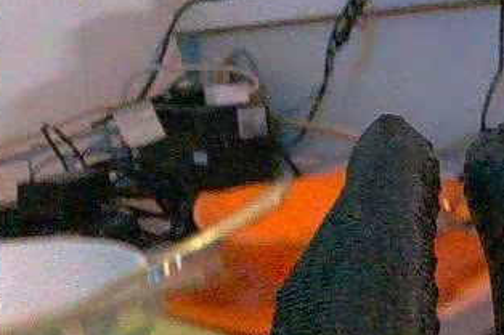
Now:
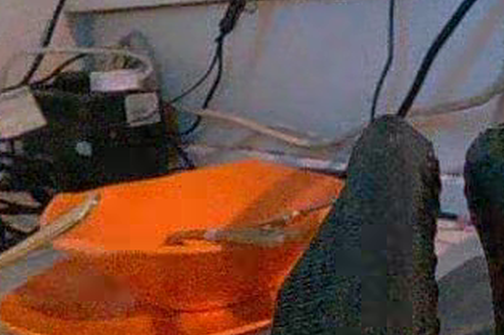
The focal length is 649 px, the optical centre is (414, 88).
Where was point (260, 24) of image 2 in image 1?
[367, 39]
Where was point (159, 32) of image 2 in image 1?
[264, 50]
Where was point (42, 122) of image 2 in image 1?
[162, 134]
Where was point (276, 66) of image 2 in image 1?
[383, 79]
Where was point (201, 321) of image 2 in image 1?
hidden
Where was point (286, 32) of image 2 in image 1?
[393, 46]
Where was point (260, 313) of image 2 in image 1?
hidden
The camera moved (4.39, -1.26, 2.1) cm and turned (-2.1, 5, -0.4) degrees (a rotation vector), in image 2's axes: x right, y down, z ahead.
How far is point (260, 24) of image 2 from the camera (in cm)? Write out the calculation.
In image 1: (367, 39)
Lens distortion: small
Without the rotation = (367, 39) rotated by (2.1, -5, 0.4) degrees = (310, 14)
Shift in x = 310 - 260 = 50 px
Pixels from centre = 310 - 414 = -104 px
Depth = (focal length * move right - pixels from centre * move ahead) / shift = (649 * 4.39 - (-104) * 2.1) / 50 = (2849.11 - (-218.4)) / 50 = 3067.51 / 50 = 61.4 cm
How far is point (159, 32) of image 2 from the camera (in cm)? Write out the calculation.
In image 1: (264, 50)
Lens distortion: small
Without the rotation = (264, 50) rotated by (2.1, -5, 0.4) degrees = (203, 24)
Shift in x = 203 - 159 = 44 px
Pixels from centre = 203 - 414 = -211 px
Depth = (focal length * move right - pixels from centre * move ahead) / shift = (649 * 4.39 - (-211) * 2.1) / 44 = (2849.11 - (-443.1)) / 44 = 3292.21 / 44 = 74.8 cm
